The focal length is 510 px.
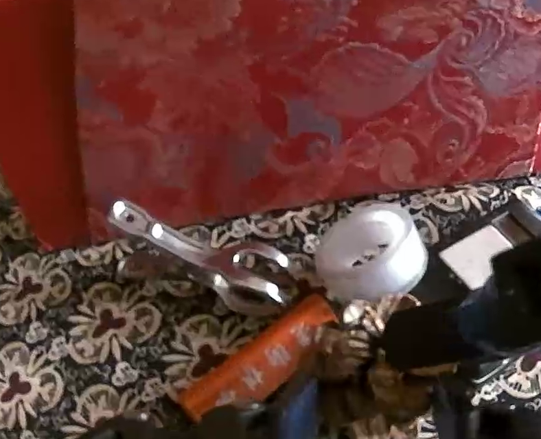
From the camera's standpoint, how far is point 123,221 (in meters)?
0.195

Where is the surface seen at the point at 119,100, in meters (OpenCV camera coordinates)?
(-0.058, -0.044, 0.184)

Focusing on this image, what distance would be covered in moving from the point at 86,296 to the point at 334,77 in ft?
0.466

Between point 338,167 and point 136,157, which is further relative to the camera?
point 338,167

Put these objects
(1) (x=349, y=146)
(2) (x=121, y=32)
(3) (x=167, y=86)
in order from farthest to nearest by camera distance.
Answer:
1. (1) (x=349, y=146)
2. (3) (x=167, y=86)
3. (2) (x=121, y=32)

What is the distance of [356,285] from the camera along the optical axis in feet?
0.631

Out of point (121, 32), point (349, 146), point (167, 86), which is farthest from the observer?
point (349, 146)

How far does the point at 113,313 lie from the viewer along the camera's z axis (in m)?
0.213

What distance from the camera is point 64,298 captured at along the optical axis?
8.60 inches

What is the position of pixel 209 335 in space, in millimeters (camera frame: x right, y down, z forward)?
(-26, 46, 204)

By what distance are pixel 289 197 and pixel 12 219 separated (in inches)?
6.04

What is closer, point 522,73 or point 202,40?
point 202,40

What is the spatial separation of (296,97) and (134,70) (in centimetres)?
6.5

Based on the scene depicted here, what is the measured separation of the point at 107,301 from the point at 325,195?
11.3cm

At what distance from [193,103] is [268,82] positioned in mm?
29

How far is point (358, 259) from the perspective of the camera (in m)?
0.196

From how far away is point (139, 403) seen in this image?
7.24 inches

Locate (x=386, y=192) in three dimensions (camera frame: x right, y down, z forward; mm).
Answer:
(58, -14, 250)

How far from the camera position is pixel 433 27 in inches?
7.18

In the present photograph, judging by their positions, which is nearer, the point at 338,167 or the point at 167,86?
the point at 167,86

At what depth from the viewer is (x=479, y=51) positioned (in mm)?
193

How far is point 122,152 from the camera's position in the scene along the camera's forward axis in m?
0.202
